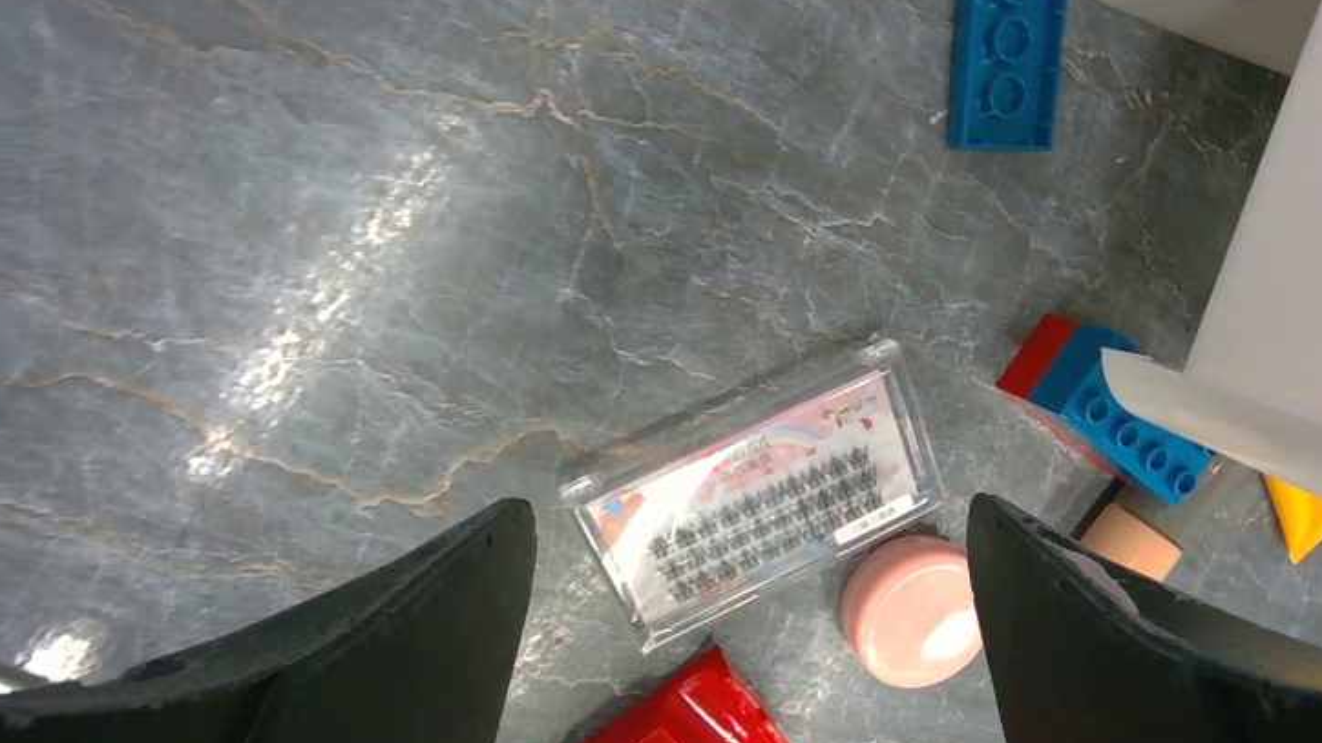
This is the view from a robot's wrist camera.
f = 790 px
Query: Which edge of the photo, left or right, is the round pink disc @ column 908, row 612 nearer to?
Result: Right.
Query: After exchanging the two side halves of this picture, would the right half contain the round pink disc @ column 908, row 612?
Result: No.
